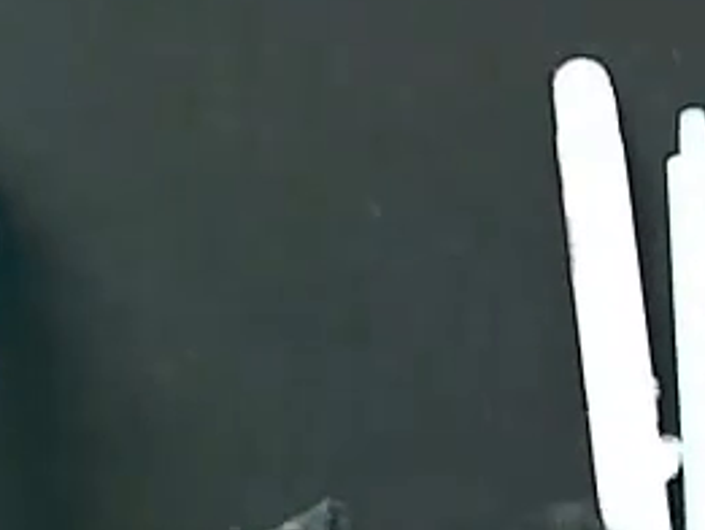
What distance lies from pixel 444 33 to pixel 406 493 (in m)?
0.09

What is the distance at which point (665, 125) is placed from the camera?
24.0cm

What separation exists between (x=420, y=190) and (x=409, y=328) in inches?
1.11

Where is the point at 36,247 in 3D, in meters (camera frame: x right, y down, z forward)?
(-0.064, -0.003, 0.256)

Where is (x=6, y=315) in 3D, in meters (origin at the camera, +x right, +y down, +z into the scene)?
(-0.069, 0.010, 0.253)

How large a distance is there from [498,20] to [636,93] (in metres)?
0.03

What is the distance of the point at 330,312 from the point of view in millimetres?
242

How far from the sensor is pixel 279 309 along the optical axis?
0.798 feet

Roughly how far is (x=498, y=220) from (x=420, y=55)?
39mm

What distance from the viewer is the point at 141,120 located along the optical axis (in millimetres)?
260

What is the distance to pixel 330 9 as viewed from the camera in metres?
0.26

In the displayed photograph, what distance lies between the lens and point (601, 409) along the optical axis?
0.23 metres

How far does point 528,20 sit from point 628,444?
0.292 ft

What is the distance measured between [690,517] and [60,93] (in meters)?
0.15

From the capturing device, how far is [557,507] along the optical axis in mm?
223

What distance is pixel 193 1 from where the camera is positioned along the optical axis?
266mm

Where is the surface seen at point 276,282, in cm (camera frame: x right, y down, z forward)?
(-1.5, 0.4, 24.5)

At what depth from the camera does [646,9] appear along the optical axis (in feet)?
0.81
